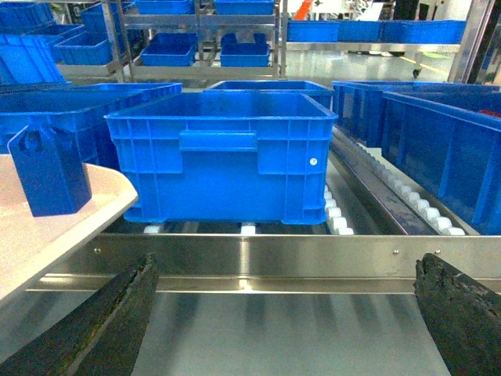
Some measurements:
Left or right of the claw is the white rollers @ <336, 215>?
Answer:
right
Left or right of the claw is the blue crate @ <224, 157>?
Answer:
left
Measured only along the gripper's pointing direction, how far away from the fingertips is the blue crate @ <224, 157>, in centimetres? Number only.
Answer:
33
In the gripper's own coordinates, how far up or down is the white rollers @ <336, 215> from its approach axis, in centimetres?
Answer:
21 down
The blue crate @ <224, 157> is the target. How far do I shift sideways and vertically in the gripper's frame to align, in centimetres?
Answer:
6 left, 11 down
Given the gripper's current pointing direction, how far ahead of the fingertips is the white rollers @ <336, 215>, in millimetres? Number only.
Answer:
341
